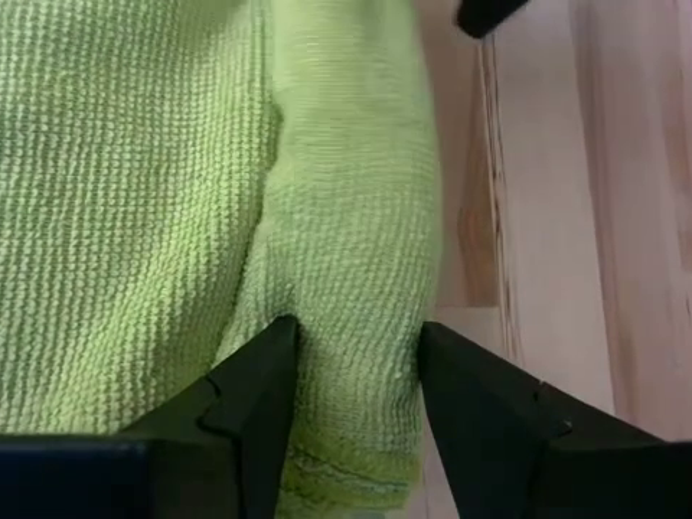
The lime green towel at x=75, y=203 within 38 millimeters of the fingers' ends? no
